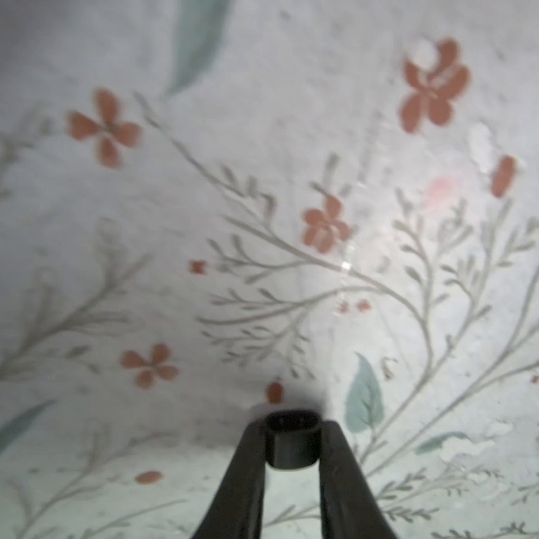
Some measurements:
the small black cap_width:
0.016 metres.
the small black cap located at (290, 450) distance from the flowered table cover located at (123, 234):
0.070 metres.
